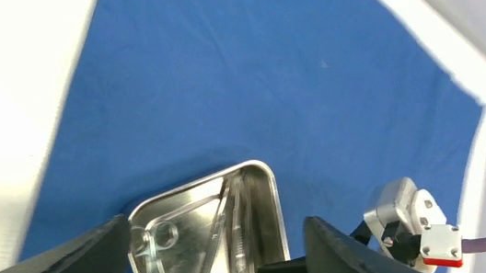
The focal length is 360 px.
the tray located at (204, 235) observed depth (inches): 14.6
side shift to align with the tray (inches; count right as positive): -0.9
